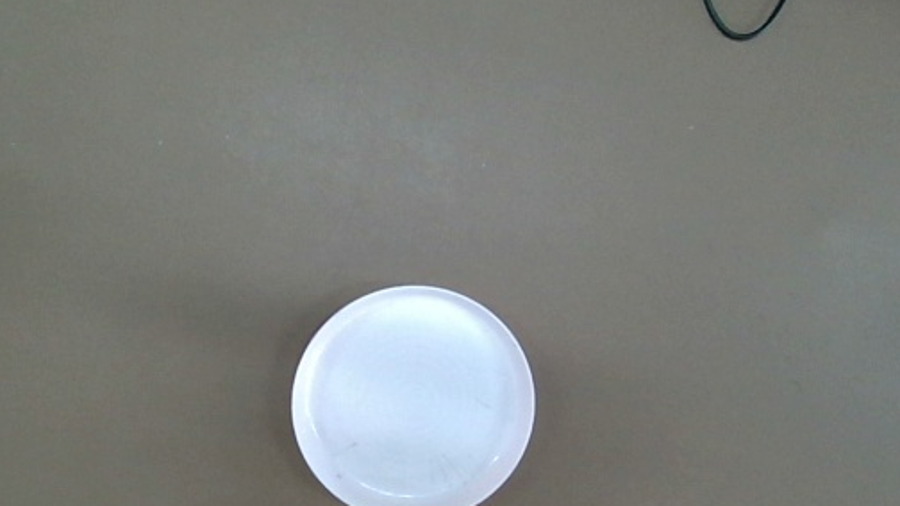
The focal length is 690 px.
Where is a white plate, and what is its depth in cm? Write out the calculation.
Location: (415, 390)
Edge pixels: (293, 404), (533, 404)
Size in the image = 533 − 293 = 240 px
True size ≈ 18.4 cm
Distance = focal length × true size / size in the image = 690 × 18.4 / 240 = 52.9 cm
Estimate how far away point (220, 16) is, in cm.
50.5
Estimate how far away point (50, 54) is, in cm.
50.5
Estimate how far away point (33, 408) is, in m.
0.54
